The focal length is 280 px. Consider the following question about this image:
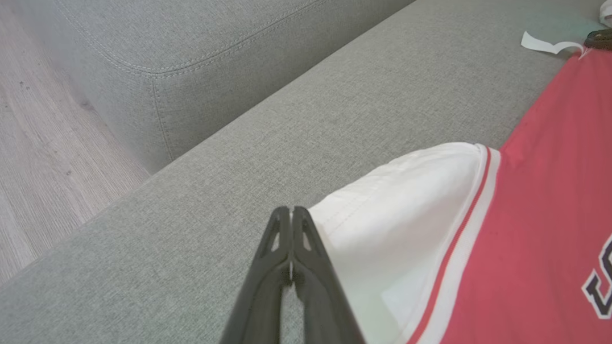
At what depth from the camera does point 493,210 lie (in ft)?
0.614

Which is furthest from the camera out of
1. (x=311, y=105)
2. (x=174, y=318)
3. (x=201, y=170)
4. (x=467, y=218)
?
(x=311, y=105)

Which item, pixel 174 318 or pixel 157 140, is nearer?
pixel 174 318

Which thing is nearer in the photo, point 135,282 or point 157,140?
point 135,282

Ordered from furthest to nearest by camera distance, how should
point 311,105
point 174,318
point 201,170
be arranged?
point 311,105, point 201,170, point 174,318

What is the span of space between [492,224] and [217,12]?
13.53 inches

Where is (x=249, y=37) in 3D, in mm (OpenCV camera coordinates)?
(-68, -160, 339)

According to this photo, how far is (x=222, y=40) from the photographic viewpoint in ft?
1.061

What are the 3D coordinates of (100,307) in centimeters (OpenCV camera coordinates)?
(-12.0, 7.9, 14.6)

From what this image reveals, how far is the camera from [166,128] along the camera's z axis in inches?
12.52

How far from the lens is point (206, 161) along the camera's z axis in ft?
0.687

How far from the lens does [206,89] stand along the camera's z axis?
322 mm

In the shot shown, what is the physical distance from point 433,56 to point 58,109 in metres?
0.803

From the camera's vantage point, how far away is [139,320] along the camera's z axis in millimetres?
143

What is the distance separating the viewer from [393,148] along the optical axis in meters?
0.215

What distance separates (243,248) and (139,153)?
1.013 feet

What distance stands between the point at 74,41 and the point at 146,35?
0.109m

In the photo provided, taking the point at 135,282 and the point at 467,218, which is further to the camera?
the point at 467,218

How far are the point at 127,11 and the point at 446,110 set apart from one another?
0.350 metres

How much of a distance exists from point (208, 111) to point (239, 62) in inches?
2.71

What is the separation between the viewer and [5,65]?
68.0 centimetres

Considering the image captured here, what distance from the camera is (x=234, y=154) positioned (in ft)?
0.696

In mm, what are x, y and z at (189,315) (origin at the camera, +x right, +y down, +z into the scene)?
(-66, 81, 146)
